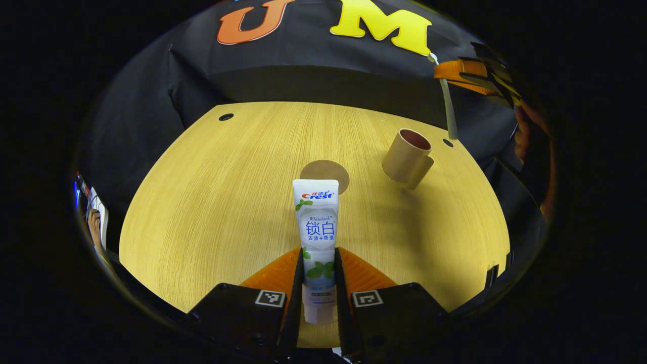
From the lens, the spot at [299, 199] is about 5 inches away.
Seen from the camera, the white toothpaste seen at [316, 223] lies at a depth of 5 inches.
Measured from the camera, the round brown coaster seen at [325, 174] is 11 inches away.
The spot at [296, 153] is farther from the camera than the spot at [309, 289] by 8 inches.
